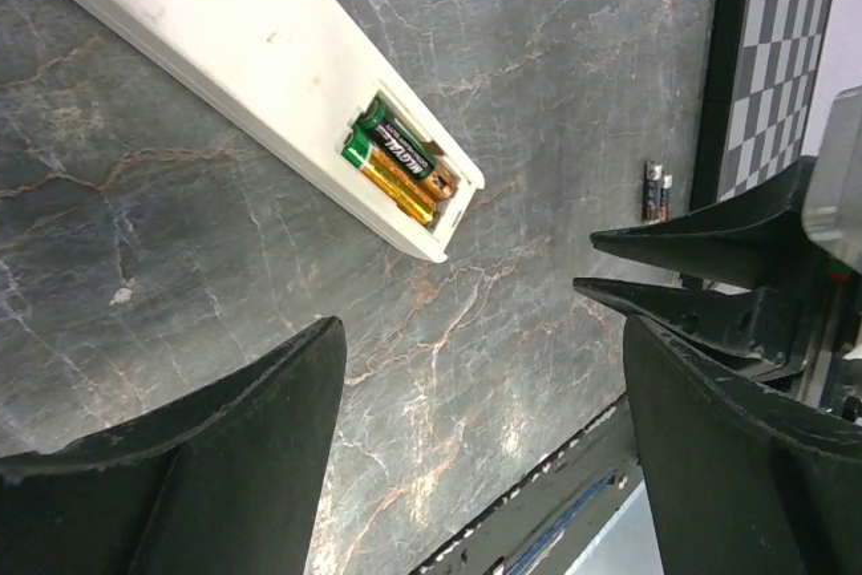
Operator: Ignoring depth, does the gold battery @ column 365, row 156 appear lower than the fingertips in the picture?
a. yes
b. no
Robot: b. no
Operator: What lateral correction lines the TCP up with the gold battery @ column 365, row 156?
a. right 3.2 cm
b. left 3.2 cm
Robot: b. left 3.2 cm
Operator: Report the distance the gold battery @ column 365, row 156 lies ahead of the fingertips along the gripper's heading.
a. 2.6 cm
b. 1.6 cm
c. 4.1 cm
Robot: c. 4.1 cm
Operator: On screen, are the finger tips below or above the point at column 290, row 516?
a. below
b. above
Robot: b. above
